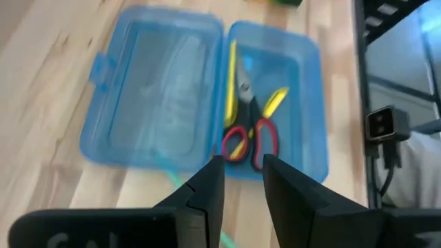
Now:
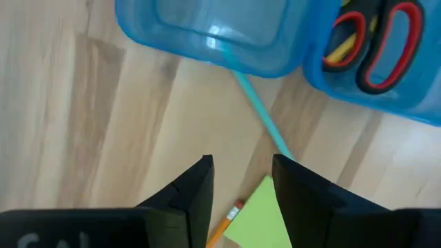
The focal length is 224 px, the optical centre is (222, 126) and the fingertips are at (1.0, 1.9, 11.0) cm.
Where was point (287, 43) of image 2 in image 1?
[200, 149]
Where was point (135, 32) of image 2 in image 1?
[93, 153]
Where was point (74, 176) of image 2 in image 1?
out of view
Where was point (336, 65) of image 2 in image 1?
[236, 159]
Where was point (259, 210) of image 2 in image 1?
out of view
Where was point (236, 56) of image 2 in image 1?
[167, 162]
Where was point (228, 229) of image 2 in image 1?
out of view
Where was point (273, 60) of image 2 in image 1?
[193, 160]
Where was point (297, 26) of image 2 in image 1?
[205, 139]
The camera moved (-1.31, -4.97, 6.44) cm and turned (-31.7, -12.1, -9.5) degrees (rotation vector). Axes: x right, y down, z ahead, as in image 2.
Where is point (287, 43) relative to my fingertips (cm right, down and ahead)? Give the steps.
Same point in image 1: (200, 149)
Lens distortion: small
Corrected for the turn = (200, 149) rotated by (31.7, 12.1, 9.5) degrees = (256, 17)
Disparity in x = 256 - 287 = -31 px
Pixels from centre = 256 - 222 = 34 px
Depth = (focal length * move right - pixels from centre * move ahead) / disparity = (224 * (-1.31) - 34 * 6.44) / (-31) = (-293.44 - 218.96) / (-31) = -512.4 / (-31) = 16.5 cm
Right of the camera = (x - centre x) * depth / focal length = (287 - 222) * 16.5 / 224 = 4.8 cm
Down from the camera = (y - centre y) * depth / focal length = (43 - 126) * 16.5 / 224 = -6.1 cm
Offset = (right, down, depth) - fingertips = (4.8, -6.1, 16.5) - (1.0, 1.9, 11.0) = (3.8, -8.0, 5.5) cm
Between the fingers? no
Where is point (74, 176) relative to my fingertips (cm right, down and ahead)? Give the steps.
Same point in image 1: out of view, so can't triangulate
Depth ~ 20.1 cm
Right of the camera ~ -13.5 cm
Down from the camera ~ 4.6 cm
Offset = (right, down, depth) - fingertips = (-13.5, 4.6, 20.1) - (1.0, 1.9, 11.0) = (-14.5, 2.7, 9.1) cm
Between the fingers? no
